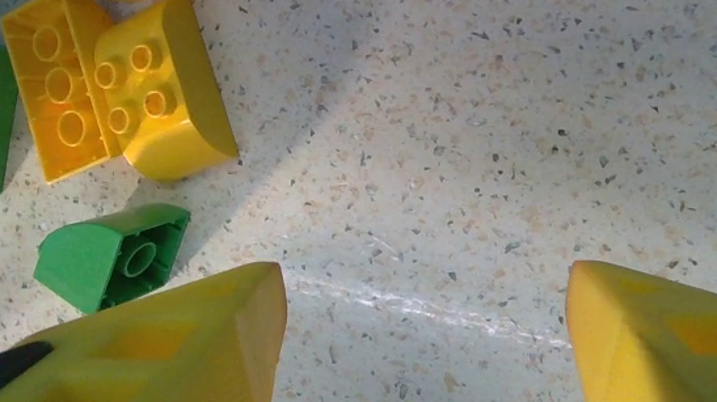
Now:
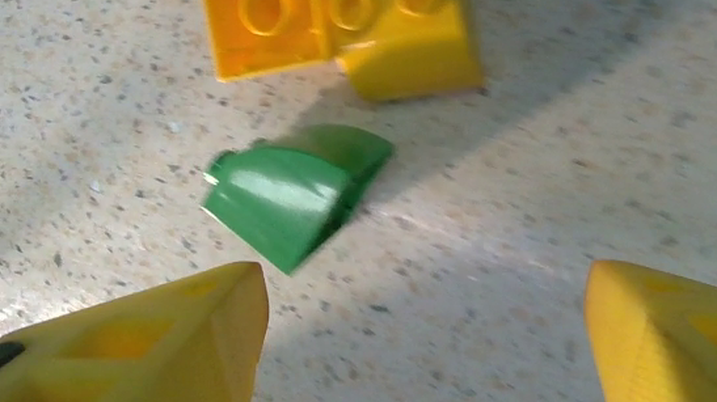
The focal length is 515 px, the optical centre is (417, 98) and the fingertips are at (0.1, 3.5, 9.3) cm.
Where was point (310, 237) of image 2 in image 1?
[102, 292]
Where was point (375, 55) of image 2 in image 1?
[143, 148]
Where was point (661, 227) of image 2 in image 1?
[369, 242]
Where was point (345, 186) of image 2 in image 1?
[126, 245]
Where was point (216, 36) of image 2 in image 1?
[42, 151]
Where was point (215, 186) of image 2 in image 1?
[39, 261]
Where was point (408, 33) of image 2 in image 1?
[158, 130]
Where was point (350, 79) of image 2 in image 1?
[135, 167]
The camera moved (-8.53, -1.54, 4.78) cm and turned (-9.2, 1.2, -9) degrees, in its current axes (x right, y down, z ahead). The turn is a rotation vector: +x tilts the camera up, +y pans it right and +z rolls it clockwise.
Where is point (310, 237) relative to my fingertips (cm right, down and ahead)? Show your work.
In image 1: (102, 292)
Lens distortion: small
With the camera's turn undone = (102, 292) rotated by (9.2, -1.2, 9) degrees = (80, 154)
Disparity in x = 80 − 310 = -230 px
Pixels from centre = 80 − 417 = -337 px
Depth = (focal length × move right − pixels from centre × move ahead) / disparity = (515 × (-8.53) − (-337) × 4.78) / (-230) = (-4392.95 − (-1610.86)) / (-230) = -2782.09 / (-230) = 12.1 cm
Right of the camera = (x − centre x) × depth / focal length = (310 − 417) × 12.1 / 515 = -2.5 cm
Down from the camera = (y − centre y) × depth / focal length = (237 − 98) × 12.1 / 515 = 3.3 cm
Offset = (right, down, depth) − fingertips = (-2.5, 3.3, 12.1) − (0.1, 3.5, 9.3) = (-2.6, -0.2, 2.8) cm
Between the fingers? no
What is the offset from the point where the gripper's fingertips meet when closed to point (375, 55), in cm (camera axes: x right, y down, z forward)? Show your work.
In image 1: (143, 148)
Lens distortion: small
With the camera's turn undone = (143, 148) rotated by (9.2, -1.2, 9) degrees = (130, 20)
Disparity in x = 130 − 375 = -245 px
Pixels from centre = 130 − 417 = -287 px
Depth = (focal length × move right − pixels from centre × move ahead) / disparity = (515 × (-8.53) − (-287) × 4.78) / (-245) = (-4392.95 − (-1371.86)) / (-245) = -3021.09 / (-245) = 12.3 cm
Right of the camera = (x − centre x) × depth / focal length = (375 − 417) × 12.3 / 515 = -1.0 cm
Down from the camera = (y − centre y) × depth / focal length = (55 − 98) × 12.3 / 515 = -1.0 cm
Offset = (right, down, depth) − fingertips = (-1.0, -1.0, 12.3) − (0.1, 3.5, 9.3) = (-1.1, -4.5, 3.0) cm
Between the fingers? no
